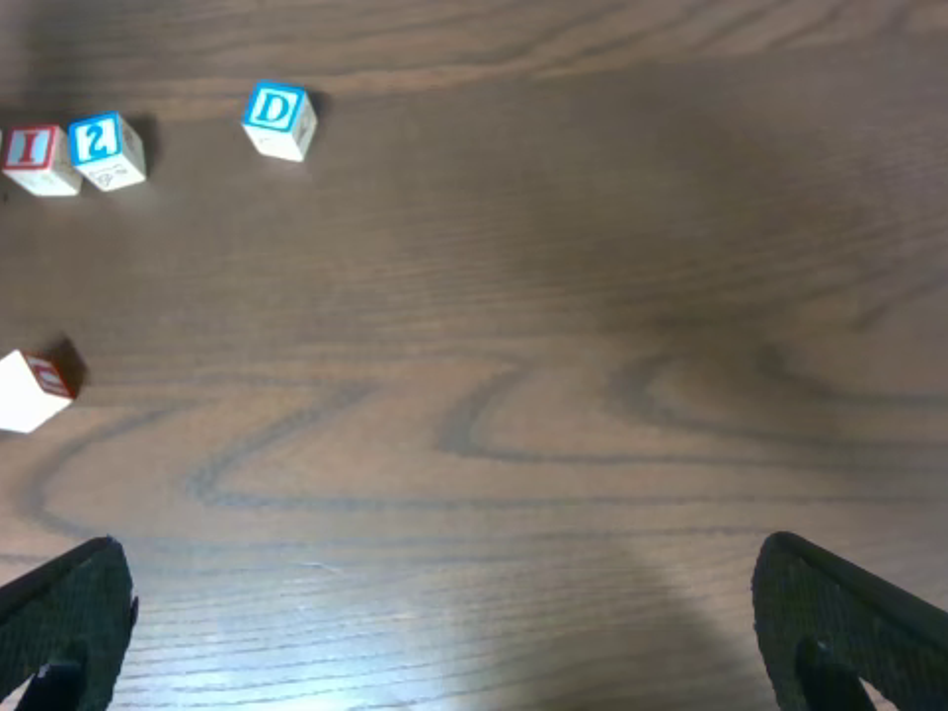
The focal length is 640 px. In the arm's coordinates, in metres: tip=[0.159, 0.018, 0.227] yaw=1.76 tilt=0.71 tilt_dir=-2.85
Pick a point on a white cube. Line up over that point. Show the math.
White cube: at (18, 388)
Spot straight below the gripper: (471, 548)
Error right in the image ≈ -0.238 m
Error up in the image ≈ 0.078 m
Image right, in the arm's axes = (cos(yaw), sin(yaw)) = (cos(1.76), sin(1.76)) = (-0.188, 0.982)
Image up, in the arm's axes = (-sin(yaw), cos(yaw)) = (-0.982, -0.188)
Move = error right · image right + error up · image up = -0.238 · (-0.188, 0.982) + 0.078 · (-0.982, -0.188) = (-0.032, -0.248) m
Target = tip + move = (0.159, 0.018) + (-0.032, -0.248) = (0.127, -0.230) m
Length of the move = √((-0.032)² + (-0.248)²) = 0.250 m
Lined up before moving (within 0.02 m)? 0.250 ≥ 0.02, so no
